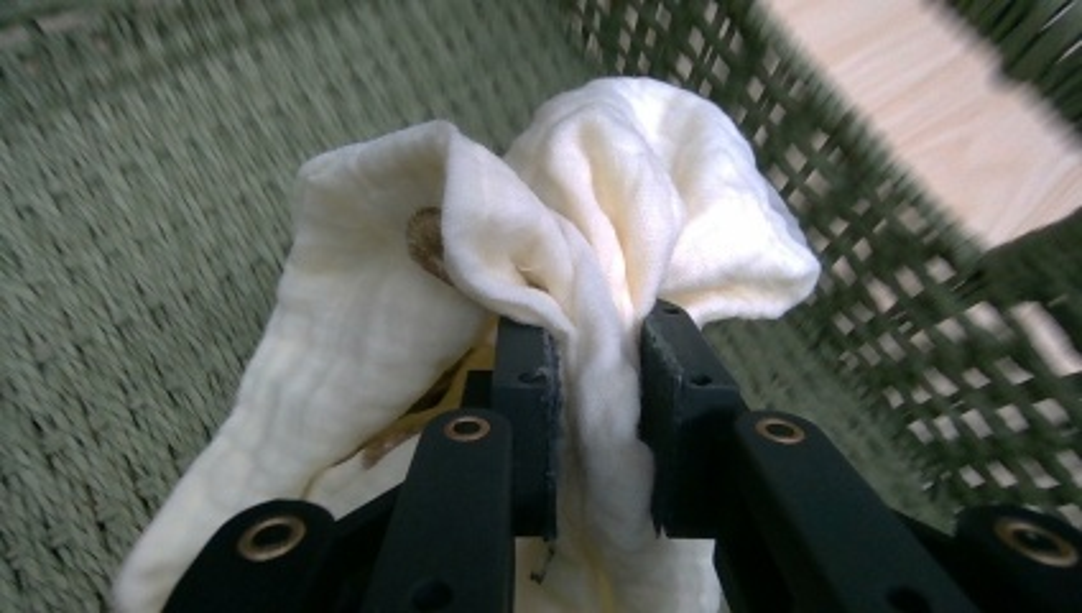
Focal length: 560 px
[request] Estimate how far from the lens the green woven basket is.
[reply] 7.3 inches
